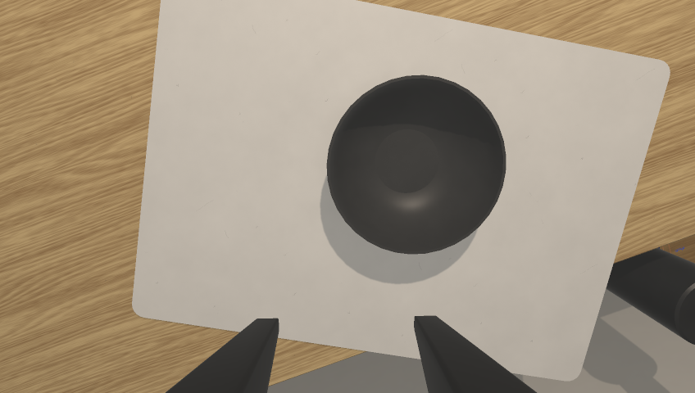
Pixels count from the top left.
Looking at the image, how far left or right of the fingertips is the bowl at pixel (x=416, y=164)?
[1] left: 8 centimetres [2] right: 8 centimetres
2
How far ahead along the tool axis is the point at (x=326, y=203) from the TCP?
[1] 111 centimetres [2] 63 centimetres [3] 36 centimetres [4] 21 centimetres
3
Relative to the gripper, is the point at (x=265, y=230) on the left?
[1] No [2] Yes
2
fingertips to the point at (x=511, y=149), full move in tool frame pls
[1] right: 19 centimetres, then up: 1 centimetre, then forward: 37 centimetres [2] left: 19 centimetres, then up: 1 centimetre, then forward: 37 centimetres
1
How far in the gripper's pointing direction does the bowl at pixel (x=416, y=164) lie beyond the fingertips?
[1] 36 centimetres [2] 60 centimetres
1
